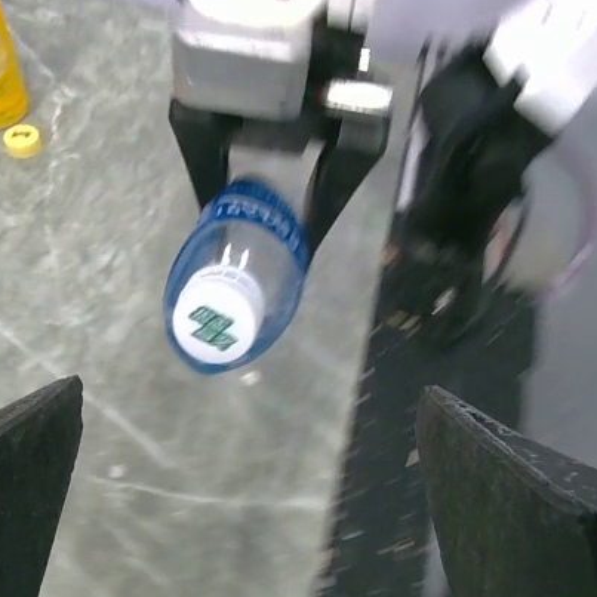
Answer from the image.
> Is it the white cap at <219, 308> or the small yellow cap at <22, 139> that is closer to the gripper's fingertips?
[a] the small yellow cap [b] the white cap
b
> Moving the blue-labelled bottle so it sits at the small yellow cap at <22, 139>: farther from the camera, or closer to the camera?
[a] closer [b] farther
b
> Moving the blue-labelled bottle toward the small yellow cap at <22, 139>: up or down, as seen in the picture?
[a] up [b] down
a
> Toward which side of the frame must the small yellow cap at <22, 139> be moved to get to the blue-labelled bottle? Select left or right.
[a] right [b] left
a
